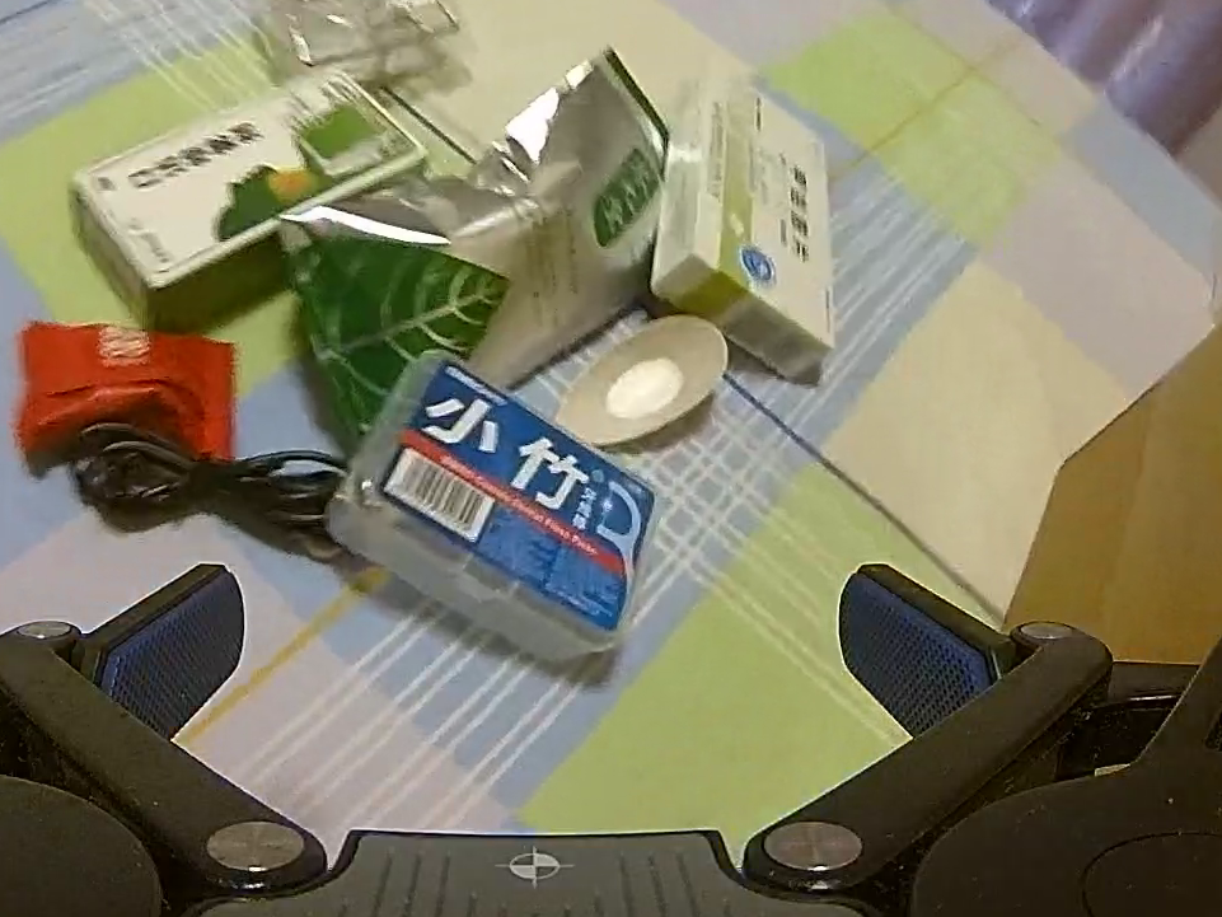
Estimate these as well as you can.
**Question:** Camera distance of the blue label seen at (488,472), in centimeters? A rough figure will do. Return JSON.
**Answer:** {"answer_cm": 24}

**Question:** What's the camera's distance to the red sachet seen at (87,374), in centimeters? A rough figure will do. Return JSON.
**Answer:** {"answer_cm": 25}

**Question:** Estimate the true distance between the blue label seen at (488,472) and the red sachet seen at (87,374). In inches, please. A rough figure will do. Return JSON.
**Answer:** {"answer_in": 5}

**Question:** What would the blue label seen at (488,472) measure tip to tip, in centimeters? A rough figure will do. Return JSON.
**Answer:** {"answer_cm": 7}

